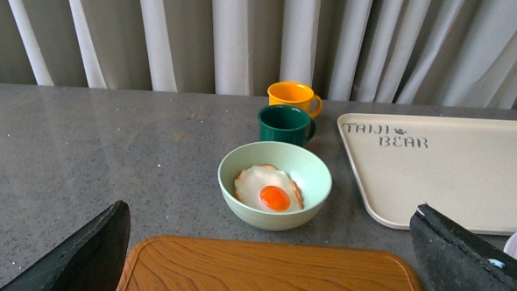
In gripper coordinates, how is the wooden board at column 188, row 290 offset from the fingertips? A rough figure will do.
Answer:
52 millimeters left; 212 millimeters down; 132 millimeters forward
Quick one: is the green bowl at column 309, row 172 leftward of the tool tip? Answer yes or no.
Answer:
no
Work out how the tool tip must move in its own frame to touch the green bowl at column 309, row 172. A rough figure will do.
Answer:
82 millimeters right; 180 millimeters down; 276 millimeters forward
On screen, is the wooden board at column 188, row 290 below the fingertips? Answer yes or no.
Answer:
yes
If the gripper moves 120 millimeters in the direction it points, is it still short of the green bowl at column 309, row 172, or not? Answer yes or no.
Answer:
yes
